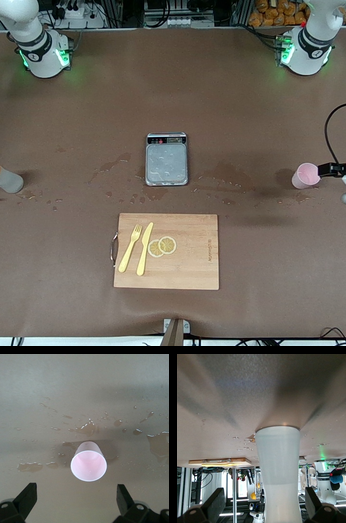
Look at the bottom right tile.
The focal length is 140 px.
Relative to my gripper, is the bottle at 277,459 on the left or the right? right
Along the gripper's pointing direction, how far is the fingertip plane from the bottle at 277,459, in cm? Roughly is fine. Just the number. 2
